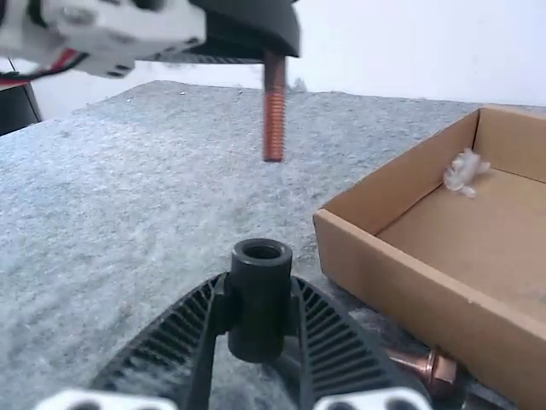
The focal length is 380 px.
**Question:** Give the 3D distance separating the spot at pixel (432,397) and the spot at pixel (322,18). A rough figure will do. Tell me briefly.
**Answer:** About 46 centimeters, straight-line.

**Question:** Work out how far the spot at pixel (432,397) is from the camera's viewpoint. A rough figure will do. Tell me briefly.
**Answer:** About 13 centimeters from the camera.

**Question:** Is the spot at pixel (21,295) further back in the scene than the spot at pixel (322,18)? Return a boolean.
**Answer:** False

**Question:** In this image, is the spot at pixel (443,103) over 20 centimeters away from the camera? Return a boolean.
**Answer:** True

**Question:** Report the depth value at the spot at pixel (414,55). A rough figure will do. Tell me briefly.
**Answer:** About 43 centimeters from the camera.

